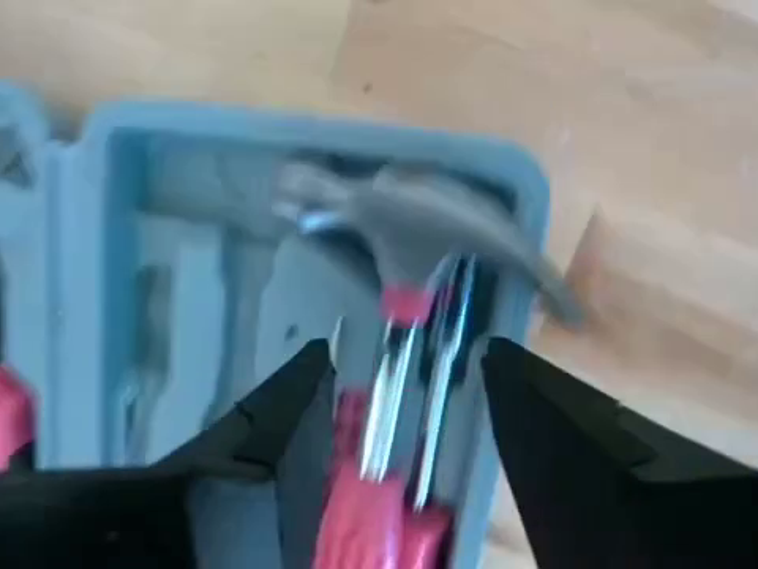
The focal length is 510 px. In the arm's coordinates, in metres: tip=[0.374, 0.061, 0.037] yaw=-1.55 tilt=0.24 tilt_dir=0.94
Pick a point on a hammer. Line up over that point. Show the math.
Hammer: at (397, 342)
Spot straight below the gripper: (429, 332)
Gap right in the picture ≈ -0.009 m
Gap up in the picture ≈ -0.003 m
Picture right, in the arm's axes = (cos(yaw), sin(yaw)) = (cos(-1.55), sin(-1.55)) = (0.021, -1.000)
Picture up, in the arm's axes = (-sin(yaw), cos(yaw)) = (1.000, 0.021)
Move = gap right * picture right + gap up * picture up = -0.009 * (0.021, -1.000) + (-0.003) * (1.000, 0.021) = (-0.003, 0.009) m
New position = tip + move = (0.374, 0.061) + (-0.003, 0.009) = (0.371, 0.070) m
Length of the move = sqrt((-0.003)^2 + 0.009^2) = 0.009 m
Lined up to begin with (within 0.02 m)? 0.009 < 0.02, so yes
